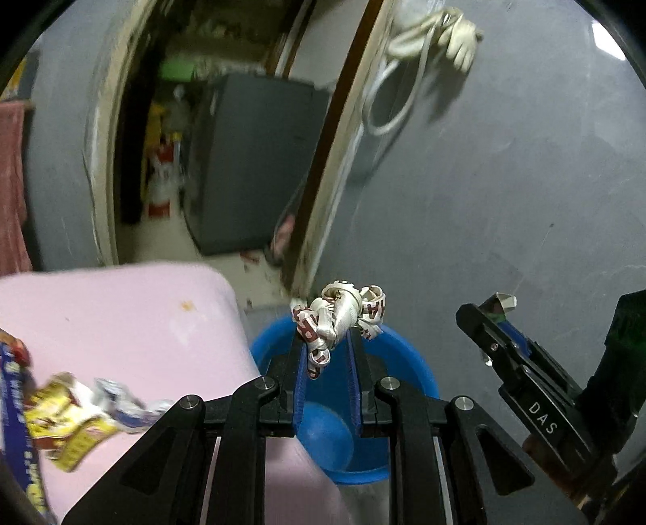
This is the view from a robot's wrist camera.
1. Work out how far the surface at <263, 305> is from the camera's viewpoint. Reply in plain English.
The distance between the lens and the surface at <263, 305> is 95.7 centimetres.
2. What's the depth to the surface at <512, 359>? Reply in plain English.
The surface at <512, 359> has a depth from the camera of 10.2 centimetres.
3. Looking at this photo, what's the depth of the surface at <258, 125>? Reply in plain English.
Looking through the camera, the surface at <258, 125> is about 84.2 centimetres away.
